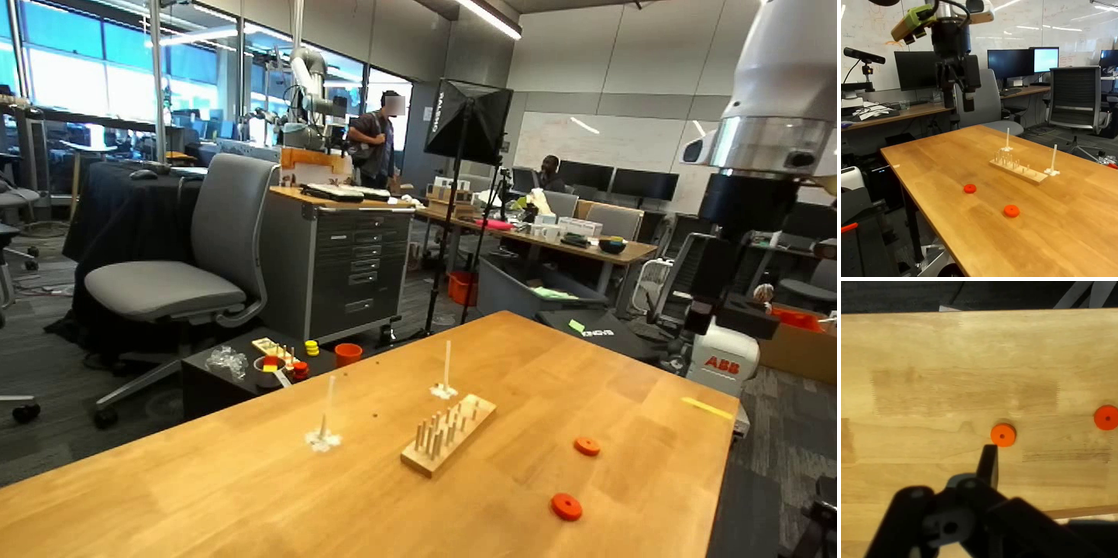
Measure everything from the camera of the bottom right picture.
1. Does the spot at column 1062, row 328 appear closer to the camera than the spot at column 852, row 339 in this picture?
yes
2. Does the spot at column 1073, row 487 appear closer to the camera than the spot at column 861, row 289 in this picture?
yes
3. Does the spot at column 1093, row 320 appear closer to the camera than the spot at column 1014, row 423 in this picture?
yes
4. Please tell me the depth of the spot at column 1030, row 433 as seen from the camera.
It's roughly 0.436 metres from the lens.
